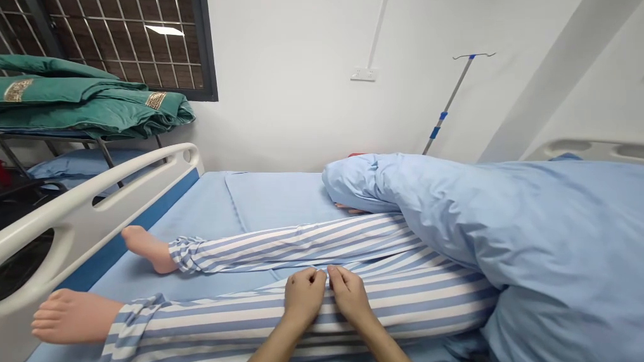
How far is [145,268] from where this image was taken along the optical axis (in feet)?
1.567

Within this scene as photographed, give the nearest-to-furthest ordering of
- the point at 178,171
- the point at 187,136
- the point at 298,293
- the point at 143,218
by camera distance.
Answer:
the point at 298,293 → the point at 143,218 → the point at 178,171 → the point at 187,136

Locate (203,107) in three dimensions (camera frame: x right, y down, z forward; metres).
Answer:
(-0.812, -0.675, 1.178)

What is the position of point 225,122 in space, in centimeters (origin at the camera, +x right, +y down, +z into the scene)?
(-68.3, -55.4, 125.2)

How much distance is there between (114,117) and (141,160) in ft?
1.467

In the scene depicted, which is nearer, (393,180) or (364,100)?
(393,180)

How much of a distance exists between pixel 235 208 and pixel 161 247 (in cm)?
31.8

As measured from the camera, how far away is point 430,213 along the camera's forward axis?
0.504 metres

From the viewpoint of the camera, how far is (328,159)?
1.487m

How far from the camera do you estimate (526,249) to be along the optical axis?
364mm

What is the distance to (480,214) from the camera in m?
0.427

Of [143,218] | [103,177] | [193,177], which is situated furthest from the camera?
[193,177]

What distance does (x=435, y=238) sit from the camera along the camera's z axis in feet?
1.671

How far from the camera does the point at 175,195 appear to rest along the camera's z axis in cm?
73.3

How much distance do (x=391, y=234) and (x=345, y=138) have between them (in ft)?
3.322

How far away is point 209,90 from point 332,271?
142.6cm

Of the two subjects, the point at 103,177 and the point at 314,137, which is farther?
the point at 314,137

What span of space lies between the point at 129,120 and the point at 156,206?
0.606 meters

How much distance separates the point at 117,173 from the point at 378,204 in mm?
787

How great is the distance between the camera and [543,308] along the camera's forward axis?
33.6cm

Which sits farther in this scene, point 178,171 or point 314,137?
point 314,137

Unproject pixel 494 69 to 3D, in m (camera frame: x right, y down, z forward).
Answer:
(0.929, -0.817, 1.148)

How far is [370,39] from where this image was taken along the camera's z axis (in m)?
1.107
